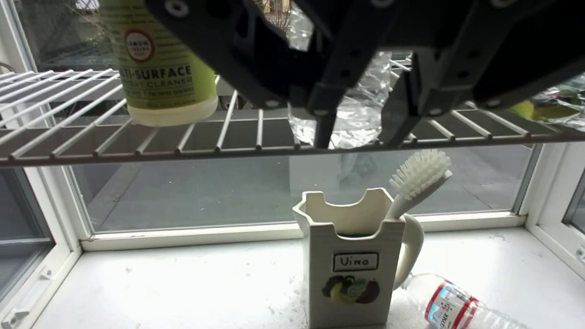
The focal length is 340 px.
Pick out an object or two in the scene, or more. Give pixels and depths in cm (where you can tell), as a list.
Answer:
- pitcher (349, 283): 48.3 cm
- brush (420, 175)
- white wire shelf (219, 137)
- green cleaner bottle (167, 75)
- water bottle (459, 305)
- windowsill (192, 279)

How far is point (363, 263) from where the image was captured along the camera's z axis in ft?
1.54

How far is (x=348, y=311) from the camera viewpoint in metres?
0.51

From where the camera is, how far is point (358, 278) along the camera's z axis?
1.575ft

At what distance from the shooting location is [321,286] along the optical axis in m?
0.48

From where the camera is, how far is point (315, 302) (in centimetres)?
49.6

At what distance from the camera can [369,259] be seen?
467mm

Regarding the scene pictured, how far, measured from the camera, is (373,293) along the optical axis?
1.621ft
